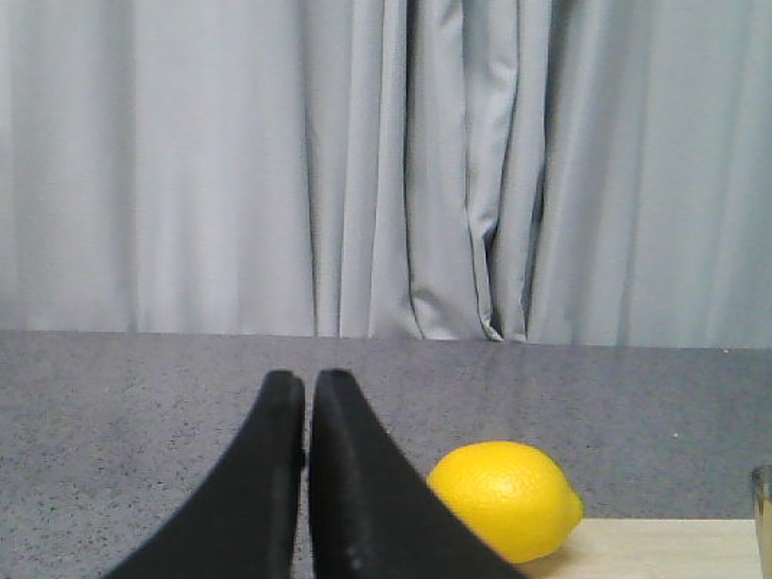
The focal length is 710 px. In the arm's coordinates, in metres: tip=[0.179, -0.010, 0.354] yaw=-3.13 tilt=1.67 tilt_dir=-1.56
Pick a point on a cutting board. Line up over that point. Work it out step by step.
Cutting board: pixel (609, 558)
Spot straight below the gripper: below the picture
Error right in the picture ≈ 0.198 m
Error up in the picture ≈ 0.257 m
Picture right, in the arm's axes = (cos(yaw), sin(yaw)) = (cos(-3.13), sin(-3.13)) = (-1.000, -0.012)
Picture up, in the arm's axes = (-sin(yaw), cos(yaw)) = (0.012, -1.000)
Move = error right × picture right + error up × picture up = 0.198 × (-1.000, -0.012) + 0.257 × (0.012, -1.000) = (-0.195, -0.259) m
New position = tip + move = (0.179, -0.010) + (-0.195, -0.259) = (-0.016, -0.269) m
Length of the move = √((-0.195)² + (-0.259)²) = 0.324 m
Lined up before the move (within 0.02 m)? 0.324 ≥ 0.02, so no
